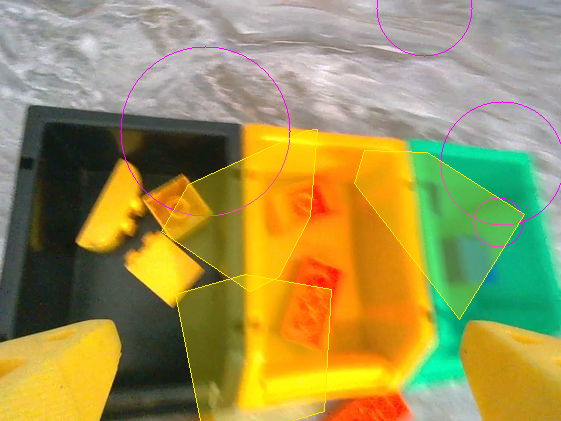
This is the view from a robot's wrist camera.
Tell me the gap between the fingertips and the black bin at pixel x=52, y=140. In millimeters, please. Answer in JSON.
{"value_mm": 189}
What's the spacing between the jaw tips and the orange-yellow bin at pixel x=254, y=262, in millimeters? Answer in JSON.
{"value_mm": 108}
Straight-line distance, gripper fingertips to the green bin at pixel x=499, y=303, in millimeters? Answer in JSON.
{"value_mm": 282}
